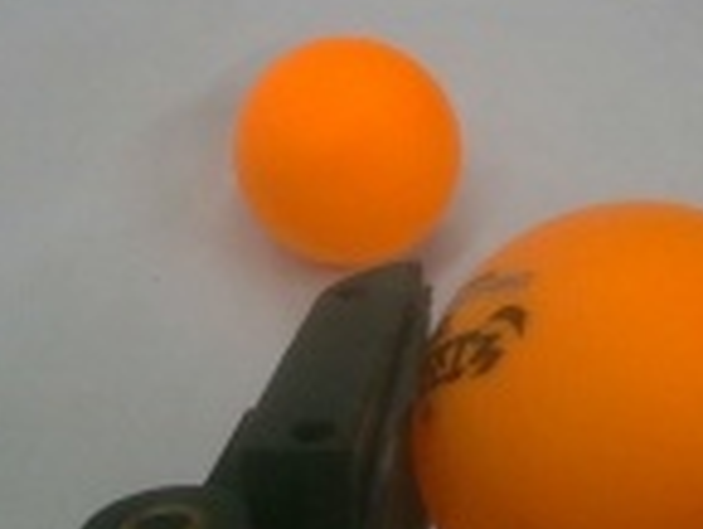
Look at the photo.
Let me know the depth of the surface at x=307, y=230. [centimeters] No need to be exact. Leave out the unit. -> 18
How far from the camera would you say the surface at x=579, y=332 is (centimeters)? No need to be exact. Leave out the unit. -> 7
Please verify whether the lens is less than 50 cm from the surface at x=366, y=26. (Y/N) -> Y.
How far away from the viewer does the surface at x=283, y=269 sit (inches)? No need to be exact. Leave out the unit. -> 8
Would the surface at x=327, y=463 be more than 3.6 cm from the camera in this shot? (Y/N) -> Y.
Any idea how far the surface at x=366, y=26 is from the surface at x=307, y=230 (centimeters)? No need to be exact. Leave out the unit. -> 7
